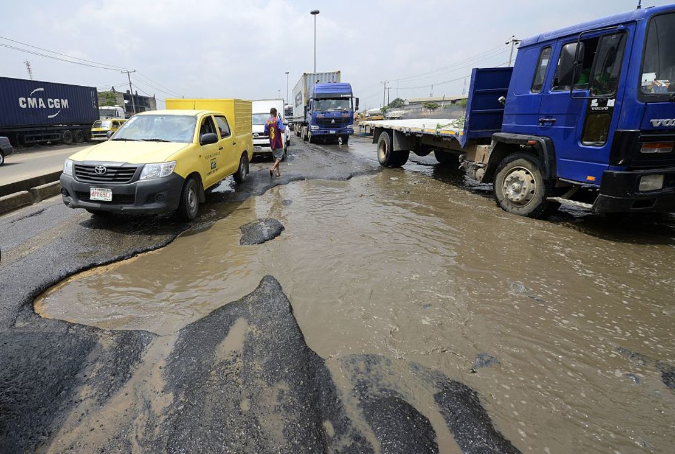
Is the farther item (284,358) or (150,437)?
(284,358)

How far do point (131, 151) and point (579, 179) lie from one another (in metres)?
6.35

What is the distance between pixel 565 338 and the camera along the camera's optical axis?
2928mm

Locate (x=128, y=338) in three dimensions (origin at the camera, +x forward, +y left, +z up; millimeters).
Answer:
(2877, 1642, -875)

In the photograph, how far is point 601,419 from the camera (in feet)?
7.10

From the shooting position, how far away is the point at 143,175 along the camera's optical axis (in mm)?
5008

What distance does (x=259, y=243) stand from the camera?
16.3 feet

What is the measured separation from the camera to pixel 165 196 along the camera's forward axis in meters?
5.14

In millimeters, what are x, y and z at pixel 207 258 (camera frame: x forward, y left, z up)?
(4469, 1581, -389)

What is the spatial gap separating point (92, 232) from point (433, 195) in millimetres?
6283

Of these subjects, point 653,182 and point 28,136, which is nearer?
point 653,182

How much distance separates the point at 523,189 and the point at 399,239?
2.47m

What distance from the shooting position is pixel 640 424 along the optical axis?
2133 millimetres

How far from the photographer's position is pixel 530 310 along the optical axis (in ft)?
10.9

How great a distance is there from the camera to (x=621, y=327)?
3.07 metres

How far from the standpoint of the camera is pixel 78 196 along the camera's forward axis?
5.15 meters

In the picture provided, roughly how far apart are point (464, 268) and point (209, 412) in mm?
3100

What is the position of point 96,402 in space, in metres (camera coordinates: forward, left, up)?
(2.26, 1.48, -1.08)

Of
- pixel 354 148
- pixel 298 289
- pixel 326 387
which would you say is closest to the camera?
pixel 326 387

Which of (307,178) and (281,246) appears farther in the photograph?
(307,178)

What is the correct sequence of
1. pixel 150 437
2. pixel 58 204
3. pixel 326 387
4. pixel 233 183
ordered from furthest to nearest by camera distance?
pixel 233 183, pixel 58 204, pixel 326 387, pixel 150 437

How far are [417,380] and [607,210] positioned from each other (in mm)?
3761

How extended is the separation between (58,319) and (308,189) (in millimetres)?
5896
